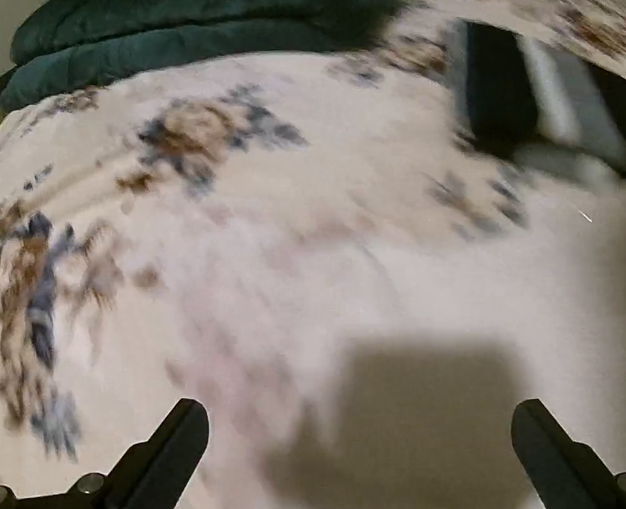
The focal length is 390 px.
1. Need to know if pixel (540, 348) is further from the camera than pixel (152, 299). Yes or no?
No.
2. Estimate depth: pixel (91, 270). Tell me briefly.
Pixel (91, 270) lies at roughly 0.314 m from the camera.
3. Guess how far pixel (79, 139) is from the lens. Tell me briefly.
Relative to the camera, pixel (79, 139) sits at a depth of 0.448 m.
4. Depth of pixel (224, 432) from the viewer? Tell me briefly.
Pixel (224, 432) has a depth from the camera of 0.220 m.
